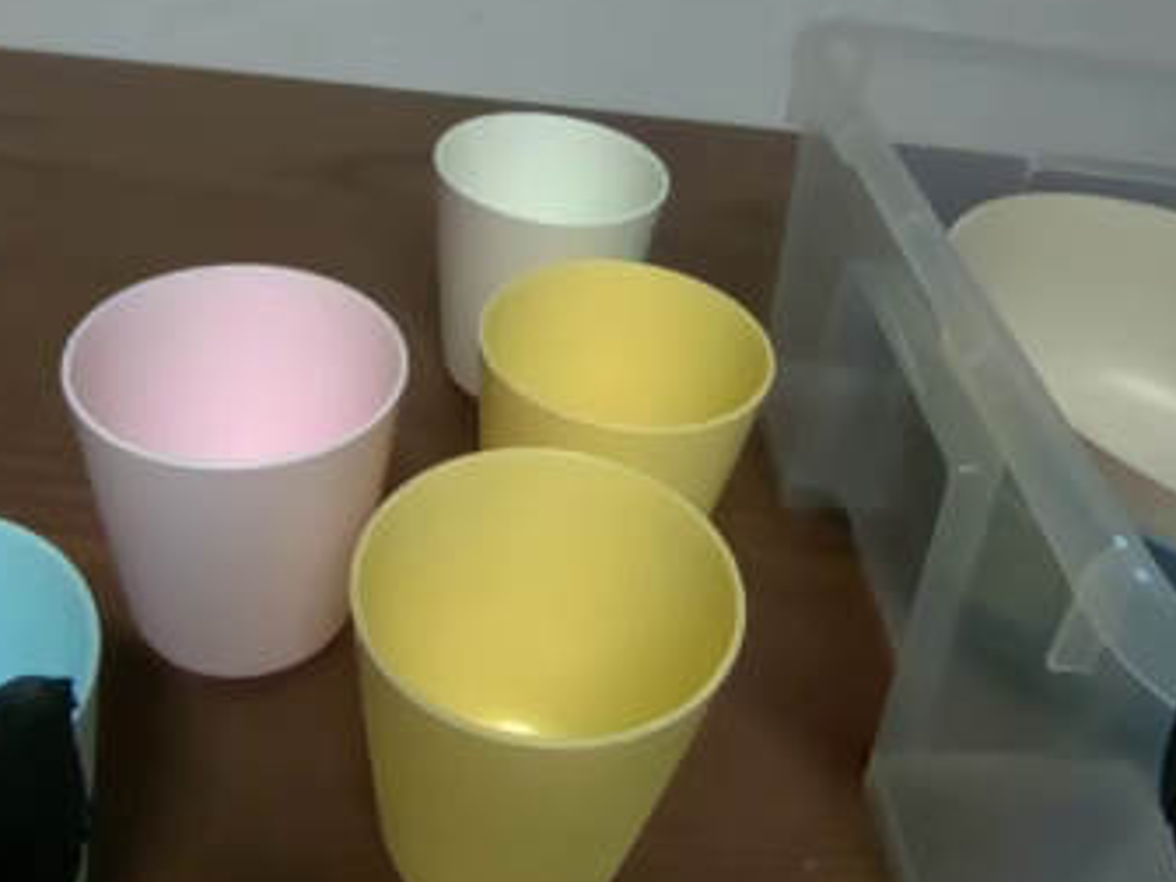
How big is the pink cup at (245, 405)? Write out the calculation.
Real size ≈ 9.9 cm
Endpoints: (206, 270), (317, 650)
Size in pixels = sqrt((317 - 206)^2 + (650 - 270)^2) = 396 px
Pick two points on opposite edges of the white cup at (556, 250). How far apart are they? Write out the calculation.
Real size ≈ 6.6 cm
Endpoints: (438, 255), (645, 248)
Size in pixels = sqrt((645 - 438)^2 + (255 - 248)^2) = 207 px
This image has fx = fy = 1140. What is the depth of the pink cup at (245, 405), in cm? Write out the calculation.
Distance from the camera = focal length * real size / size in pixels = 1140 * 9.9 / 396 = 28.5 cm
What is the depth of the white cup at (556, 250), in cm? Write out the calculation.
Distance from the camera = focal length * real size / size in pixels = 1140 * 6.6 / 207 = 36.3 cm
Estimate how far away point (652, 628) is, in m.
0.249
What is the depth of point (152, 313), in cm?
27.4
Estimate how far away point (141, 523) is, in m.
0.248
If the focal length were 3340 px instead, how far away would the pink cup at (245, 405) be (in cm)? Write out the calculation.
Distance from the camera = focal length * real size / size in pixels = 3340 * 9.9 / 396 = 83.5 cm
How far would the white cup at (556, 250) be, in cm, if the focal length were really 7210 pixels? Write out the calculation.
Distance from the camera = focal length * real size / size in pixels = 7210 * 6.6 / 207 = 229.9 cm
